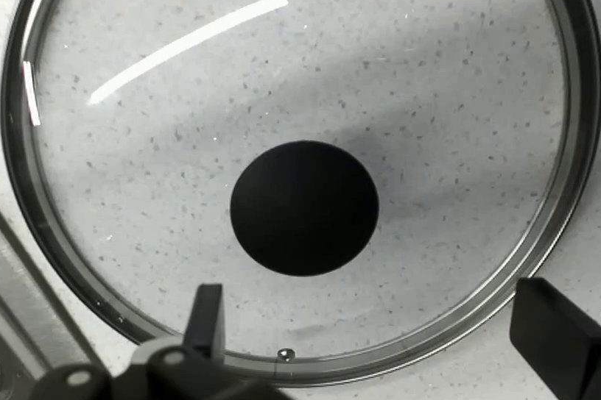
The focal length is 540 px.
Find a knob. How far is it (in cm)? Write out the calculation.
Pixel: (304, 209)
Edges: (238, 241), (370, 176)
Apparent span = sqrt((370 - 238)^2 + (241 - 176)^2) = 147 px
Actual span: about 5.8 cm
Distance from the camera = focal length * actual span / apparent span = 540 * 5.8 / 147 = 21.3 cm
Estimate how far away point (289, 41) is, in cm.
24.3
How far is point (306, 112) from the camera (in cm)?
25.8
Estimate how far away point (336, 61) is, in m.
0.247
